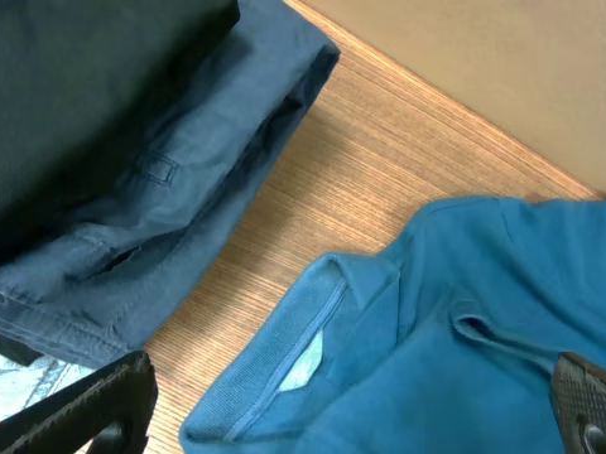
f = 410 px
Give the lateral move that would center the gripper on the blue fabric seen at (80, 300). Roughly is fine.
14 cm to the left
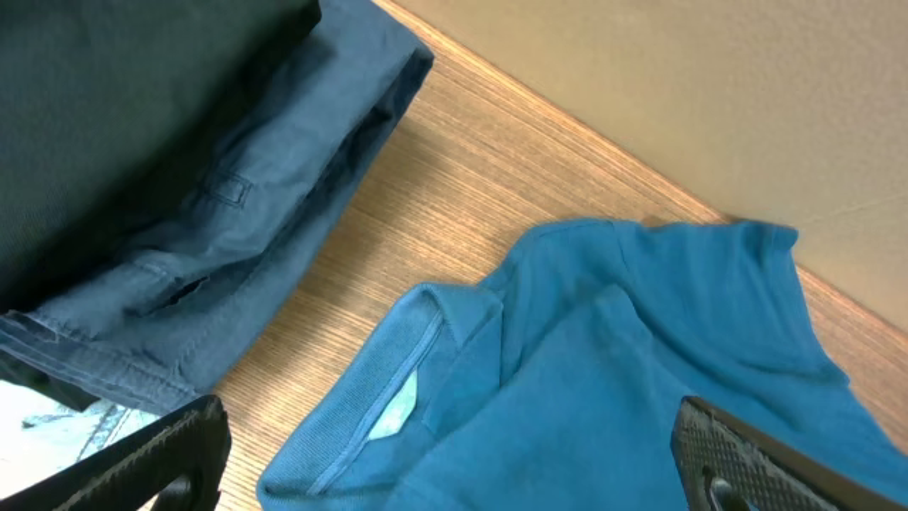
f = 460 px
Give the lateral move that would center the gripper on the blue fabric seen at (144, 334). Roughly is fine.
14 cm to the left
